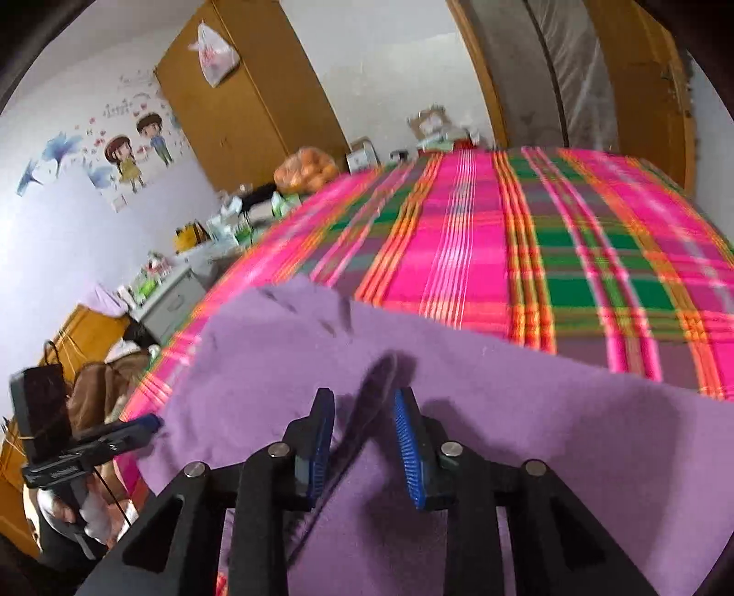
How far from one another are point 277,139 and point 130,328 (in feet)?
3.955

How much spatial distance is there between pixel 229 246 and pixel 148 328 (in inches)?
22.78

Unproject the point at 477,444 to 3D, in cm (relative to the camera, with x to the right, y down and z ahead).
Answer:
(5.1, 5.4, 11.0)

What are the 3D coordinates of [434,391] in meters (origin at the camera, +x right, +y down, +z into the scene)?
(0.036, 0.035, 0.137)

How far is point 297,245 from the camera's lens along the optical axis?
38.8cm

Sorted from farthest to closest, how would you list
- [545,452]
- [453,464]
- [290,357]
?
[290,357] > [545,452] > [453,464]

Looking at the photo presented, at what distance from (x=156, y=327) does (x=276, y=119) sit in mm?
1202

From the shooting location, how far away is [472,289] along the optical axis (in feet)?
0.652

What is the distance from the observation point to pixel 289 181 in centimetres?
109.5

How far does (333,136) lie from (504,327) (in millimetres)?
1791

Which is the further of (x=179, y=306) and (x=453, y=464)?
(x=179, y=306)

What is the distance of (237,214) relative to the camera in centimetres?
105.6

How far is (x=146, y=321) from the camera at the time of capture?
105.3cm

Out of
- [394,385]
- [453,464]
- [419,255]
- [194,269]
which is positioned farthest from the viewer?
[194,269]

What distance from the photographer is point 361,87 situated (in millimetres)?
1261

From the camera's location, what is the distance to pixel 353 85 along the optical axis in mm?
1266

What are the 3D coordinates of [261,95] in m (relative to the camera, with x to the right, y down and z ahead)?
(-0.514, -1.141, 1.002)

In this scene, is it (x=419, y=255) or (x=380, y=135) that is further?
(x=380, y=135)

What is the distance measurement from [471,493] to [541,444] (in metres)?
0.066

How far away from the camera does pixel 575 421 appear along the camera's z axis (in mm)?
95

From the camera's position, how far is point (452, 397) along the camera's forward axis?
0.430 ft

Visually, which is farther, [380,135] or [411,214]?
[380,135]

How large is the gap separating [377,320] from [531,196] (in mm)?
258
